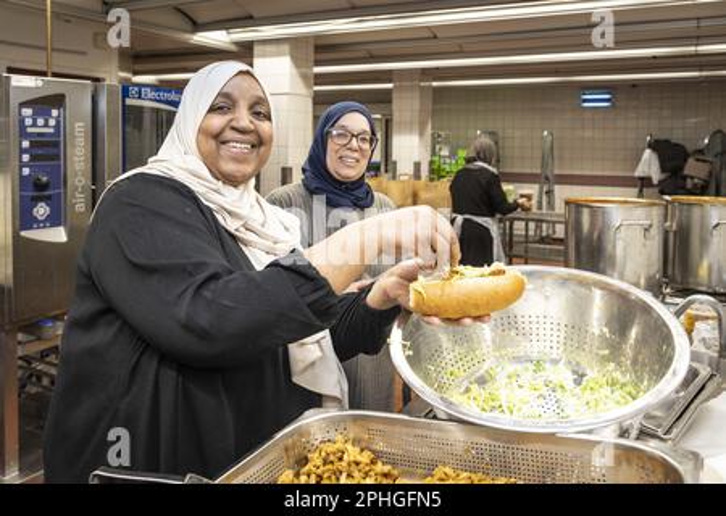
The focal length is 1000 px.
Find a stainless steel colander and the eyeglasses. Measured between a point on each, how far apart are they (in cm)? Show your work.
Stainless steel colander: at (552, 337), depth ≈ 166.1 cm
Eyeglasses: at (349, 136), depth ≈ 241.2 cm
Difference across the image ≈ 54.9 cm
Depth difference = 241.2 − 166.1 = 75.1 cm
Distance = √(difference across the image² + depth difference²) = √(54.9² + 75.1²) = 93.0 cm
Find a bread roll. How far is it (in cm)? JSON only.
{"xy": [467, 292], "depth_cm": 139.6}
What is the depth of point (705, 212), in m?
2.45
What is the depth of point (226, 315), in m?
1.28
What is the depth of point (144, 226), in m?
1.33
